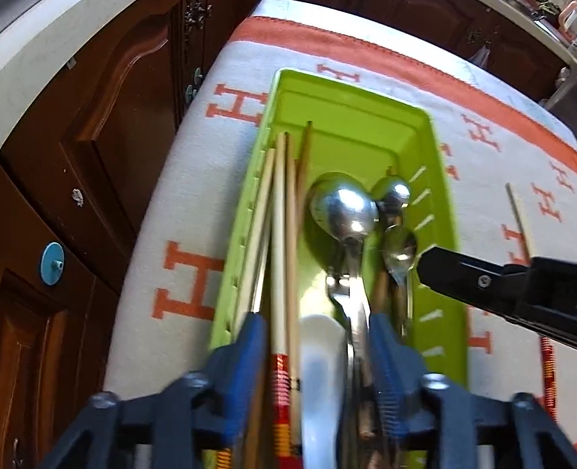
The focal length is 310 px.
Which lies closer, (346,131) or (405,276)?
(405,276)

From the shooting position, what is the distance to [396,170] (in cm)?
23.0

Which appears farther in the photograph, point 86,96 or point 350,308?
point 86,96

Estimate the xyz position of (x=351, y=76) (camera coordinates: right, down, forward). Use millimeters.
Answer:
(62, -162, 285)

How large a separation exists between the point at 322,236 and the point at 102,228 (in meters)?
0.261

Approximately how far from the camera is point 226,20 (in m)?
0.616

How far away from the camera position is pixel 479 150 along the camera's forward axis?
0.912ft

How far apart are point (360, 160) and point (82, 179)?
254 millimetres

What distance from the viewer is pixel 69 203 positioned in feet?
0.758

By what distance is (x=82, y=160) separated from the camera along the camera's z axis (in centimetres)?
24.7

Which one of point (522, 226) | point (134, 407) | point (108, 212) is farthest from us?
point (108, 212)

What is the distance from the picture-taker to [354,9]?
0.698m

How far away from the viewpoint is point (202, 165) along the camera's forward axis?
20.0 centimetres

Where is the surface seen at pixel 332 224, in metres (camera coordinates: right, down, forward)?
(0.025, -0.006, 0.176)

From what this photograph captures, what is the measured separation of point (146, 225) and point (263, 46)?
8.83 inches

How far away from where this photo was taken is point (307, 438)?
0.397 feet

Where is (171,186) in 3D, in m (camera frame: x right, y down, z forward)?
(-0.075, -0.031, 0.189)

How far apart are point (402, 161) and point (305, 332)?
15.3 centimetres

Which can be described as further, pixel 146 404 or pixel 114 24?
pixel 114 24

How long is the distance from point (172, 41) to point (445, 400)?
50.6 cm

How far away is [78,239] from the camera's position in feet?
0.844

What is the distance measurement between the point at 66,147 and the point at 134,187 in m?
0.182

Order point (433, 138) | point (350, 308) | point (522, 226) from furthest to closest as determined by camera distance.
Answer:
1. point (522, 226)
2. point (433, 138)
3. point (350, 308)
